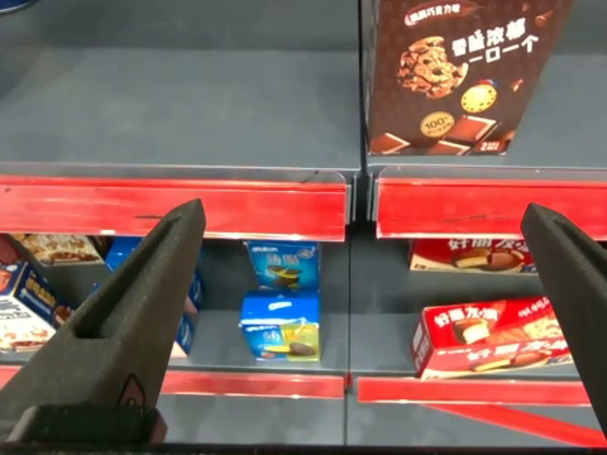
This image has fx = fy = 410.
Taking depth into account, what's the distance between the point at 37,110 and the point at 12,84? Answer: 4.8 centimeters.
Taking depth into account, what's the distance between the point at 134,379 and the point at 158,134? Answer: 24.0 centimeters.
Taking depth into account, what's the distance between the point at 316,190 and the point at 104,130? Answer: 15.9 centimeters.
